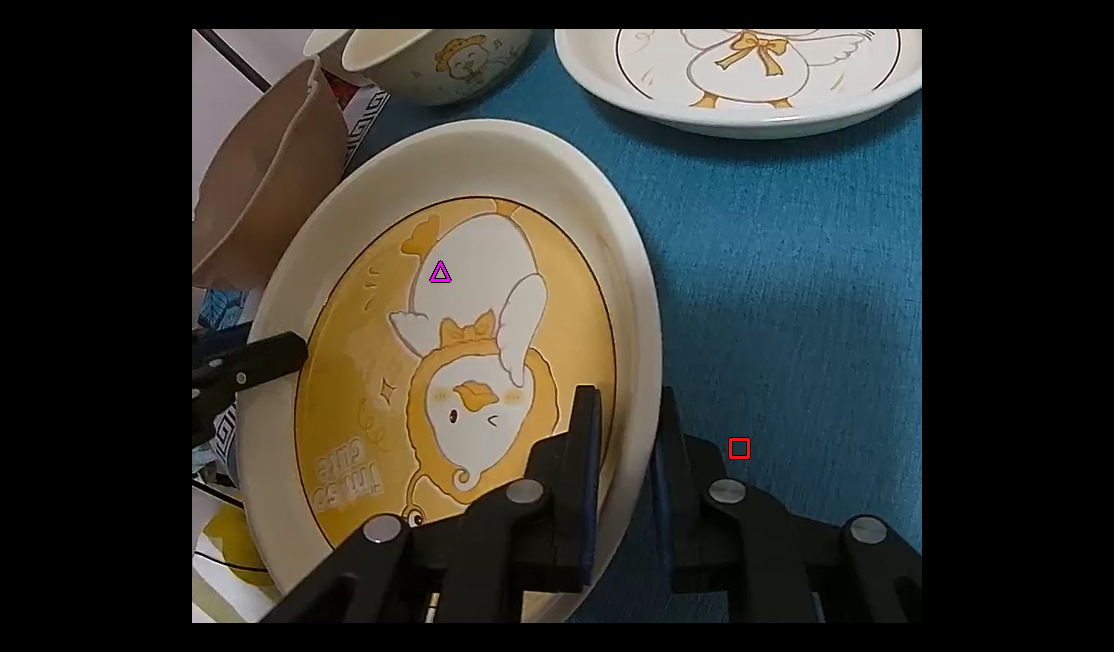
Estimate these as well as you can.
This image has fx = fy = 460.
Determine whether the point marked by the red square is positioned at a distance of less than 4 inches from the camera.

nope

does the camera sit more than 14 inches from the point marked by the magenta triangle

nope

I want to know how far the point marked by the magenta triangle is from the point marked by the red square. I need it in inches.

5.0

